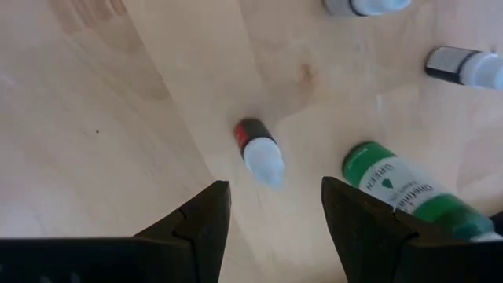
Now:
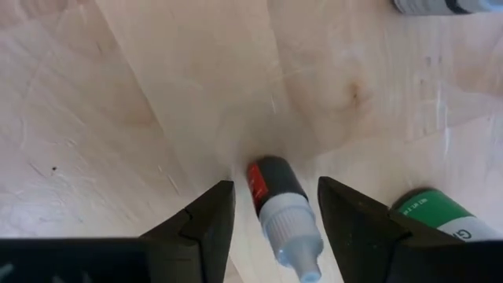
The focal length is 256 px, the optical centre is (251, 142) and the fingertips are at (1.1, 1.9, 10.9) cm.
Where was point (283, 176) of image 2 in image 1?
[260, 131]
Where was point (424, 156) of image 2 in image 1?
[364, 116]
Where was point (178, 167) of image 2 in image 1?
[184, 127]
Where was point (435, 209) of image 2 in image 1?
[372, 153]
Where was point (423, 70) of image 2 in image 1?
[354, 53]
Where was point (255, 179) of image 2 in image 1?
[240, 134]
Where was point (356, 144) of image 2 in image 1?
[312, 108]
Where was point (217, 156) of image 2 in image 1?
[212, 119]
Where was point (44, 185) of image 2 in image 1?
[89, 144]
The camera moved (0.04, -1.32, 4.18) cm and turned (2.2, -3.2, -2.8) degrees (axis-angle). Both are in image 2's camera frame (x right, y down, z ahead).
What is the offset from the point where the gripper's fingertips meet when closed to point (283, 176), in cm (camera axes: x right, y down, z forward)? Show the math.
In image 1: (260, 131)
Lens distortion: small
With the camera's turn undone = (260, 131) rotated by (-2.2, 3.2, 2.8) degrees = (275, 142)
Parallax in y = 142 - 176 = -34 px
Pixels from centre = 142 - 142 = 0 px
Depth = (focal length * move down - pixels from centre * move ahead) / parallax = (256 * (-1.32) - 0 * 4.18) / (-34) = (-337.92 - 0) / (-34) = -337.92 / (-34) = 9.9 cm
Right of the camera = (x - centre x) * depth / focal length = (283 - 251) * 9.9 / 256 = 1.2 cm
Down from the camera = (y - centre y) * depth / focal length = (176 - 142) * 9.9 / 256 = 1.3 cm
From the fingertips = (right, down, depth) - fingertips = (1.2, 1.3, 9.9) - (1.1, 1.9, 10.9) = (0.1, -0.6, -1.0) cm
Between the fingers? yes
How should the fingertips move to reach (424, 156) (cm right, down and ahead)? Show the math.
In image 1: (364, 116)
Lens distortion: small
With the camera's turn undone = (364, 116) rotated by (-2.2, 3.2, 2.8) degrees = (382, 131)
Parallax in x = 382 - 424 = -42 px
Pixels from centre = 382 - 251 = 131 px
Depth = (focal length * move right - pixels from centre * move ahead) / parallax = (256 * 0.04 - 131 * 4.18) / (-42) = (10.24 - 547.58) / (-42) = -537.34 / (-42) = 12.8 cm
Right of the camera: about 8.8 cm
Down from the camera: about 0.7 cm
From the fingertips = (right, down, depth) - fingertips = (8.8, 0.7, 12.8) - (1.1, 1.9, 10.9) = (7.7, -1.2, 1.9) cm
Between the fingers? no
